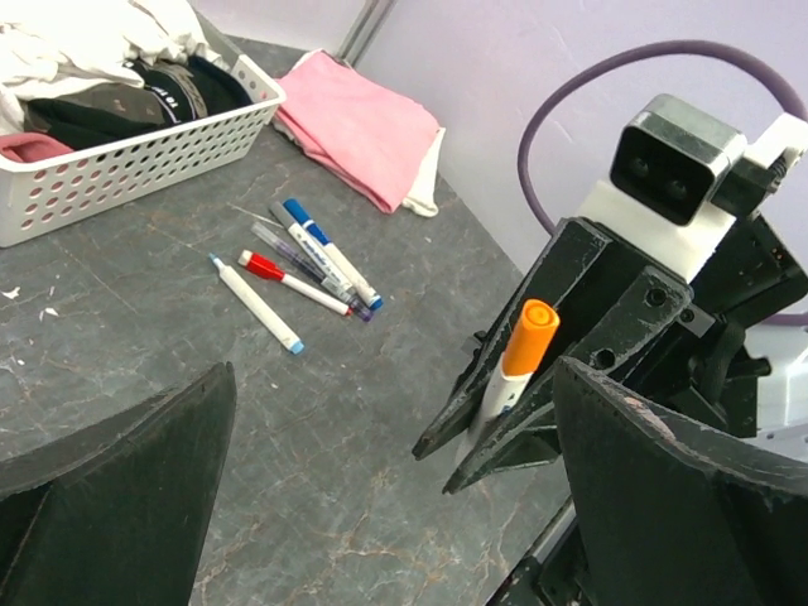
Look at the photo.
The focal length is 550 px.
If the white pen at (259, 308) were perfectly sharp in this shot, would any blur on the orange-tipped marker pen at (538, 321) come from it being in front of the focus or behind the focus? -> In front of the focus.
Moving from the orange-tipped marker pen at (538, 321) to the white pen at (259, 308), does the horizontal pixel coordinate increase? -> No.
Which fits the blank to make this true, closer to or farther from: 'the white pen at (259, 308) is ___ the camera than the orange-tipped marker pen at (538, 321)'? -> Farther from.
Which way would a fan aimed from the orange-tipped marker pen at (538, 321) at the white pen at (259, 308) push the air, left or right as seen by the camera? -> Left.
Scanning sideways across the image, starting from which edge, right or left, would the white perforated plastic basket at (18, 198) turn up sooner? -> Left.
